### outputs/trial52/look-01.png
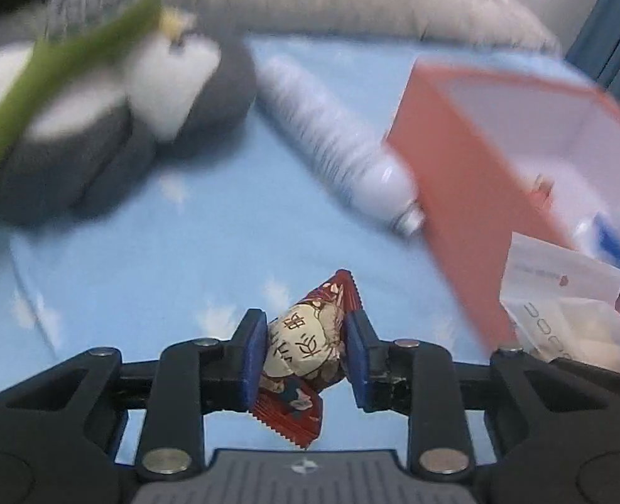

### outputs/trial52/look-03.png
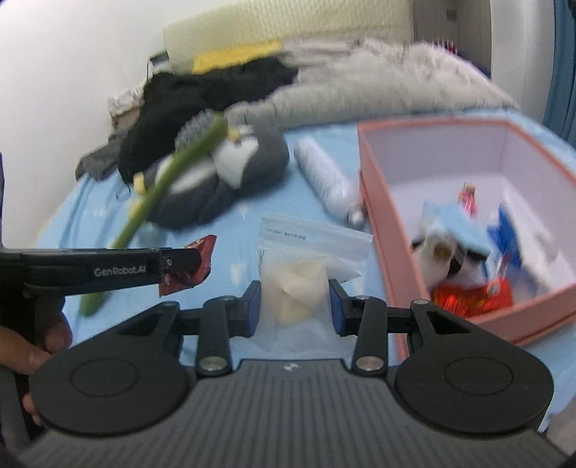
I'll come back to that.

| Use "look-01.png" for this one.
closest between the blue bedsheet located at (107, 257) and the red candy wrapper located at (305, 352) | The red candy wrapper. |
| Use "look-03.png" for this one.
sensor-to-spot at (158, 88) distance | 26.9 inches. |
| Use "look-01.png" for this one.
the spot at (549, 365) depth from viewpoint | 3.6 inches. |
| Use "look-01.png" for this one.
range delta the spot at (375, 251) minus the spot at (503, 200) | 2.9 inches. |
